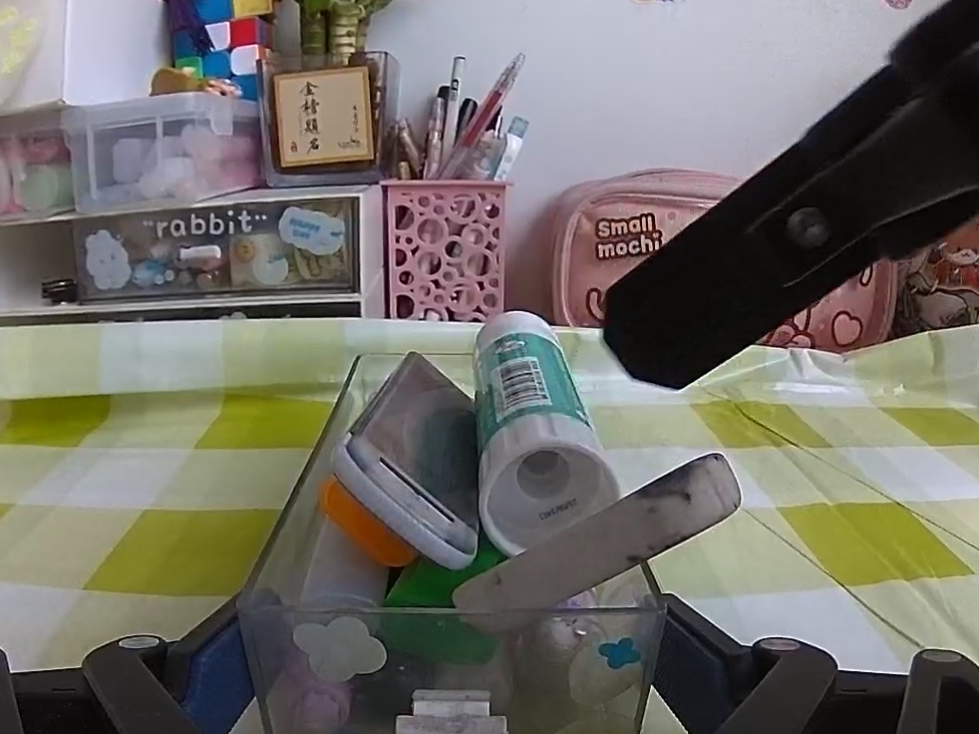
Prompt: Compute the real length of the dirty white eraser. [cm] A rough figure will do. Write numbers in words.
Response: five centimetres

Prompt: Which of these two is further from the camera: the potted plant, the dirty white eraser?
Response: the potted plant

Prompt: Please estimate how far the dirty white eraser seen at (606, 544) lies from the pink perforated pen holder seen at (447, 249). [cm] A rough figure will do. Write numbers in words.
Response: thirty-four centimetres

